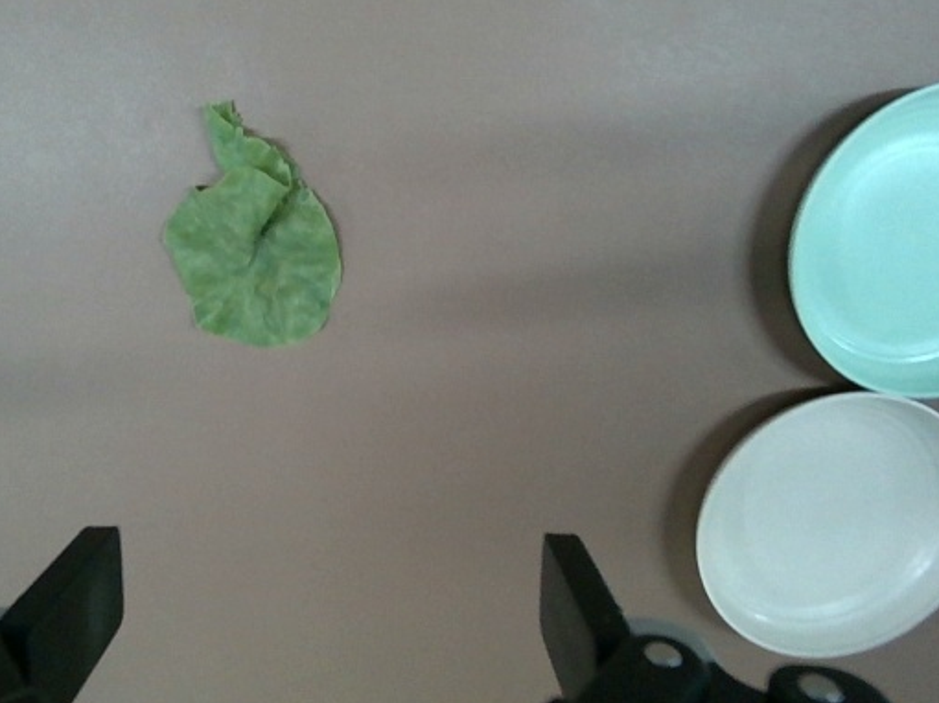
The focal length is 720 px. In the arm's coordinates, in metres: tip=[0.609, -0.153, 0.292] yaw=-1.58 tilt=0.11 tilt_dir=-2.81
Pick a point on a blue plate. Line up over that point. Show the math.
Blue plate: at (877, 227)
Going straight down, the gripper lands at: (343, 307)
Offset right in the image ≈ 0.339 m
Offset up in the image ≈ 0.042 m
Image right, in the arm's axes = (cos(yaw), sin(yaw)) = (cos(-1.58), sin(-1.58)) = (-0.009, -1.000)
Image up, in the arm's axes = (-sin(yaw), cos(yaw)) = (1.000, -0.009)
Move = offset right × image right + offset up × image up = 0.339 × (-0.009, -1.000) + 0.042 × (1.000, -0.009) = (0.039, -0.339) m
Target = tip + move = (0.609, -0.153) + (0.039, -0.339) = (0.648, -0.492) m
Distance to move = √(0.039² + (-0.339)²) = 0.341 m
Already lined up (within 0.02 m)? 0.341 ≥ 0.02, so no
